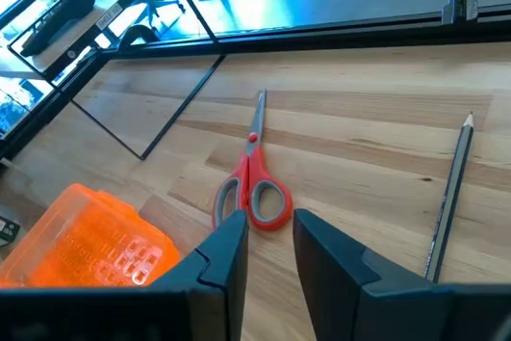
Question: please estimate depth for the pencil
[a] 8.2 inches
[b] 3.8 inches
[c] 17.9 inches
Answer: [a]

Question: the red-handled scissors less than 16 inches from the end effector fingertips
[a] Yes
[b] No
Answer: [a]

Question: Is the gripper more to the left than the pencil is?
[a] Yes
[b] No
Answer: [a]

